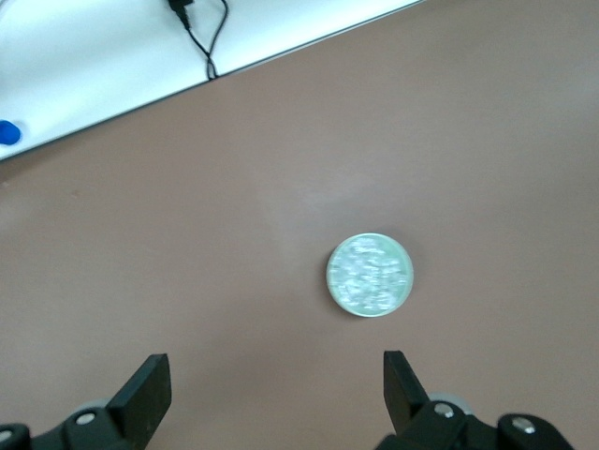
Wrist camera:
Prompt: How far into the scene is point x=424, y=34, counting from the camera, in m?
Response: 0.669 m

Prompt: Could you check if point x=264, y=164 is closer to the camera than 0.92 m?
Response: yes

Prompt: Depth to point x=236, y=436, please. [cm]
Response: 61.0 cm

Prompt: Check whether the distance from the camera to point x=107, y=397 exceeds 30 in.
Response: no

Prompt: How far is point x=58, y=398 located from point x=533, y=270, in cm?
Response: 85.3 cm

